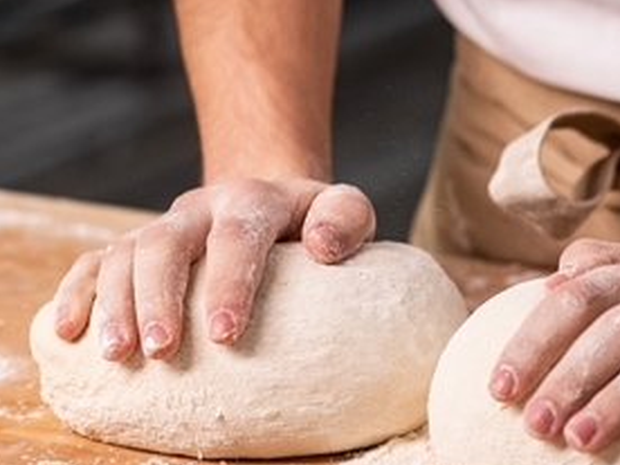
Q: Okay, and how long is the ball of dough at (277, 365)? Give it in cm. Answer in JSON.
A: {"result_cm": 20.5}
